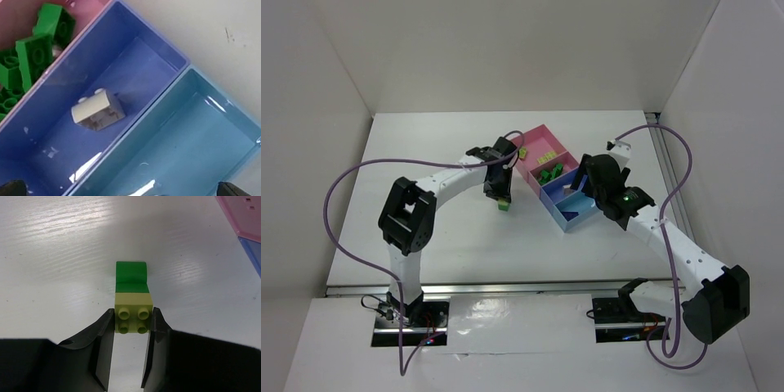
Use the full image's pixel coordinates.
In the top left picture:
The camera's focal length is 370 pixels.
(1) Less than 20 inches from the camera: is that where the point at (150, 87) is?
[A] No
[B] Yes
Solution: B
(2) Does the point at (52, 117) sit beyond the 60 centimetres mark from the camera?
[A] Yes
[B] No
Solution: B
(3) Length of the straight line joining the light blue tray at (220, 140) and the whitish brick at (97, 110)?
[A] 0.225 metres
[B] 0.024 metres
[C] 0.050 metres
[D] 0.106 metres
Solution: D
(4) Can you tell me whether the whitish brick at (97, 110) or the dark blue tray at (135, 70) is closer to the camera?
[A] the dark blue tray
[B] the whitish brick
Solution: B
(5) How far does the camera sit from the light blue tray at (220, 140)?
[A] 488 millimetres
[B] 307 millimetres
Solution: B
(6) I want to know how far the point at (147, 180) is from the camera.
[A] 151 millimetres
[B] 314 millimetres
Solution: B
